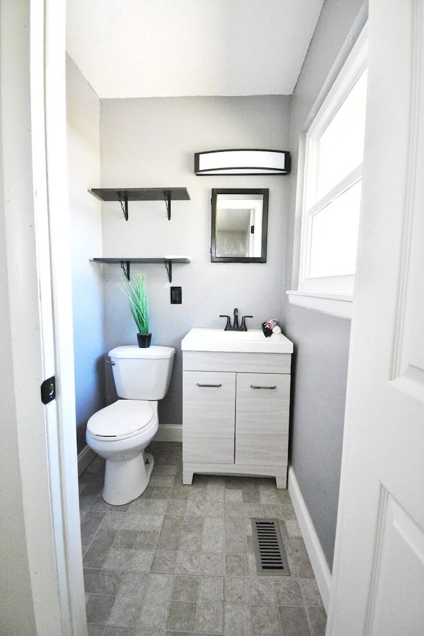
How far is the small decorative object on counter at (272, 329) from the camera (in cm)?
165.5
